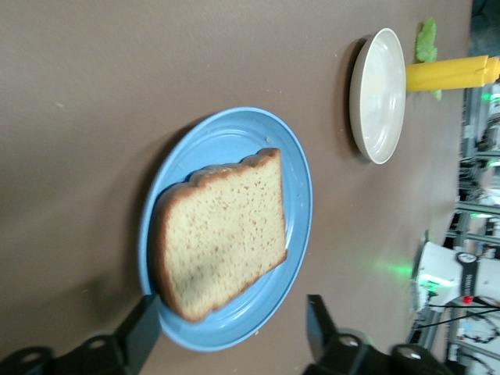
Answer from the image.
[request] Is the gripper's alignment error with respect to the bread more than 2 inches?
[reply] no
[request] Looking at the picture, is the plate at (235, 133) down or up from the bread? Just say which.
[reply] up
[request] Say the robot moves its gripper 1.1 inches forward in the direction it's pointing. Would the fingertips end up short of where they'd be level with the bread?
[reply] yes
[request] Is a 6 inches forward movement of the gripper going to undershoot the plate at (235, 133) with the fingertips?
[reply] no
